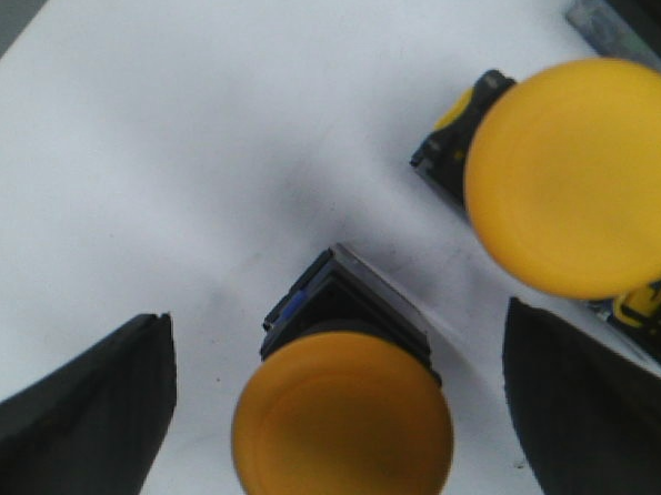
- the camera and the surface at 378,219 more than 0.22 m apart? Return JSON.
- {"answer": false}
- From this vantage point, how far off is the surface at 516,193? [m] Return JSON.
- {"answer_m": 0.086}
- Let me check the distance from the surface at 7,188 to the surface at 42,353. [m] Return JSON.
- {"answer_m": 0.053}
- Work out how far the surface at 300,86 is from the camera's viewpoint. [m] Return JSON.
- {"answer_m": 0.158}
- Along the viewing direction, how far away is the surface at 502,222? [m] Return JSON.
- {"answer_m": 0.087}
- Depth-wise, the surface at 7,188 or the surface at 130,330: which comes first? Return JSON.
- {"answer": "surface at 130,330"}
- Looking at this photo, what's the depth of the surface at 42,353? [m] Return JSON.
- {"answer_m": 0.176}
